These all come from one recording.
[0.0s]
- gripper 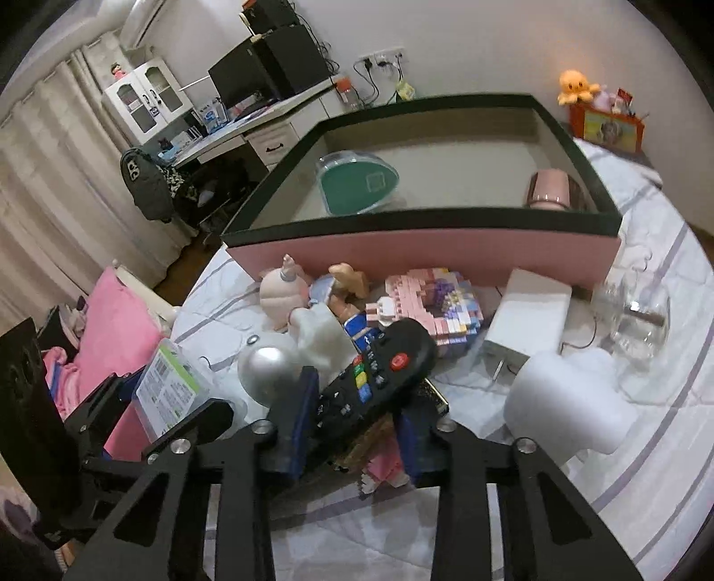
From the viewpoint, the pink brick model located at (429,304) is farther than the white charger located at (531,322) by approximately 0.03 m.
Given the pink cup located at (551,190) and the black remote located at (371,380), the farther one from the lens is the pink cup.
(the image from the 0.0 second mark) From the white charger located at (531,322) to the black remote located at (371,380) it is 0.08 m.
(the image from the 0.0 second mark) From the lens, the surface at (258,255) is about 0.20 m away.
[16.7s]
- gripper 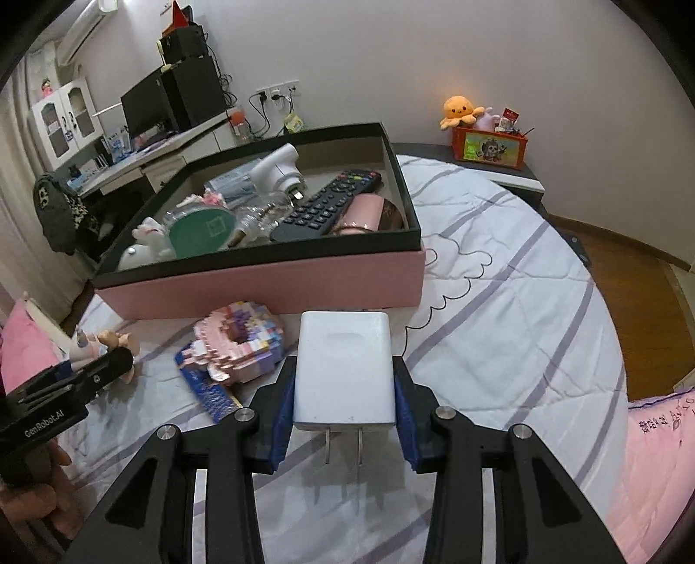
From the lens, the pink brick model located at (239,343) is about 0.15 m away.
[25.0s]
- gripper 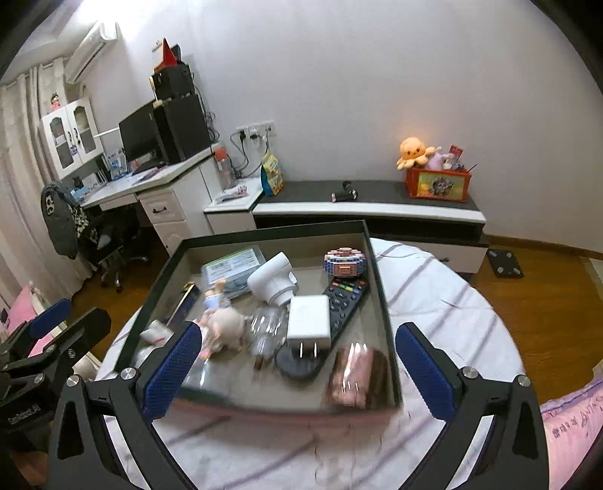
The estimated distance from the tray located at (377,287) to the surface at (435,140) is 1.20 m.
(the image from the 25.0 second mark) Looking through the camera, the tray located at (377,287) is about 0.23 m away.
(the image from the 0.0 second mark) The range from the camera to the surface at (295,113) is 0.93 m.
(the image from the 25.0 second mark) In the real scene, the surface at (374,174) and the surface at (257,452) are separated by 1.34 m, point to point.
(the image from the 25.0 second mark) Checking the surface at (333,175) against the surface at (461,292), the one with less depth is the surface at (461,292).
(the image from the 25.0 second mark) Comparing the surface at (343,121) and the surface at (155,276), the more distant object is the surface at (155,276).
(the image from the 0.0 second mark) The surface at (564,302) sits 0.11 m from the camera.
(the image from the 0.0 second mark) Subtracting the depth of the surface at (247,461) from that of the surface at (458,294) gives 0.08 m.
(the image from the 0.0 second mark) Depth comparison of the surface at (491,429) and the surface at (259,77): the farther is the surface at (259,77).
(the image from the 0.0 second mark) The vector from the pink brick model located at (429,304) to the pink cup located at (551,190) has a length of 0.11 m.
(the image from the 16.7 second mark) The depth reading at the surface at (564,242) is 0.19 m.
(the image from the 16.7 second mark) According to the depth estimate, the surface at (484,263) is 0.18 m from the camera.
